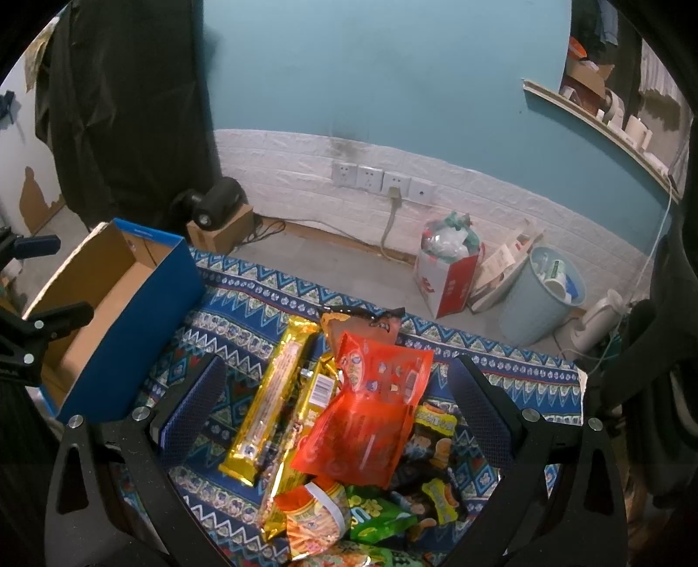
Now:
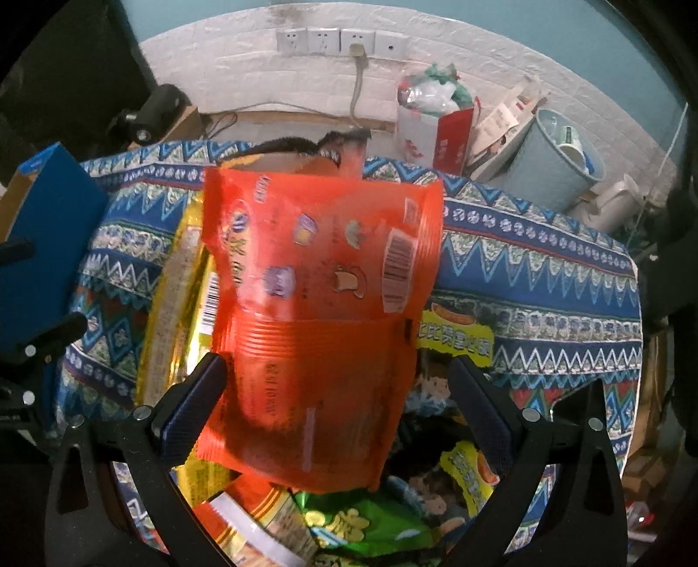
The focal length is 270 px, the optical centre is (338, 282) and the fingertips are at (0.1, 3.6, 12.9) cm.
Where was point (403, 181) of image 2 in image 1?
[417, 332]
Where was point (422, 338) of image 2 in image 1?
[416, 418]
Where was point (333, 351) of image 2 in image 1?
[382, 413]
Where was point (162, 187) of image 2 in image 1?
[260, 302]
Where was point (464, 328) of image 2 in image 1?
[440, 415]
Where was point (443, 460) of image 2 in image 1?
[423, 487]
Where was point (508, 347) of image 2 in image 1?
[469, 431]
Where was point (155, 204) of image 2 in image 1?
[256, 313]
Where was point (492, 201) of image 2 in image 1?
[469, 345]
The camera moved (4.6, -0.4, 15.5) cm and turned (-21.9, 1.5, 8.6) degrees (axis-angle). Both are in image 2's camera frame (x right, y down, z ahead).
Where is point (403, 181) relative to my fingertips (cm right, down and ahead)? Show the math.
In image 1: (417, 332)
Lens distortion: too large to triangulate
Estimated depth ≈ 20.4 cm
Right of the camera ≈ 5.3 cm
Down from the camera ≈ -8.2 cm
Offset = (right, down, depth) - fingertips = (5.3, -8.2, 20.4) - (0.1, 3.6, 12.9) = (5.2, -11.8, 7.5) cm
If I closed now, would that point be between the fingertips? no
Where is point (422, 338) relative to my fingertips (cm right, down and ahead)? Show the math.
In image 1: (416, 418)
Lens distortion: too large to triangulate
Estimated depth ≈ 14.6 cm
Right of the camera ≈ 4.8 cm
Down from the camera ≈ 3.2 cm
Offset = (right, down, depth) - fingertips = (4.8, 3.2, 14.6) - (0.1, 3.6, 12.9) = (4.7, -0.4, 1.7) cm
If I closed now, would that point be between the fingertips? no
